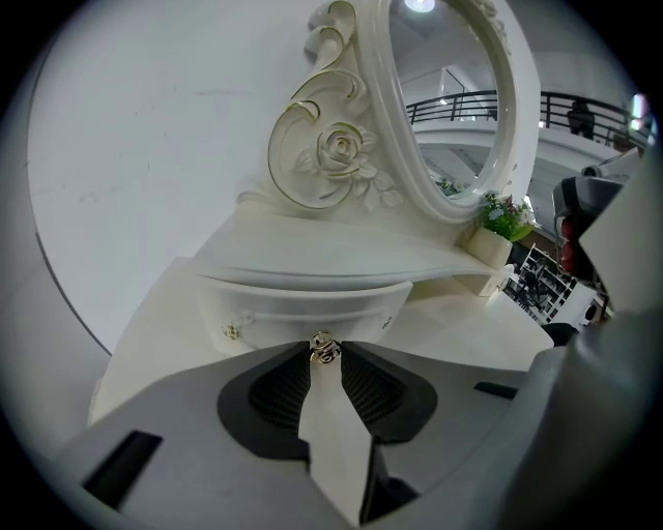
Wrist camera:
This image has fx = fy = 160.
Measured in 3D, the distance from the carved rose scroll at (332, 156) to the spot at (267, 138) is 7.8 cm.
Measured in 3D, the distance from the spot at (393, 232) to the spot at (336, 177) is 14.9 cm.
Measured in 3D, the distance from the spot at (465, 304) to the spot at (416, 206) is 26.0 cm.
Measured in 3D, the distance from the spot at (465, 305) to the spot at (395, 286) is 30.7 cm.
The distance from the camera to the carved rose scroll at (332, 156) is 16.0 cm.
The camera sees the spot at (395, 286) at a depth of 13.4 cm.
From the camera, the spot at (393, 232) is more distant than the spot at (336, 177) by 9.0 cm.
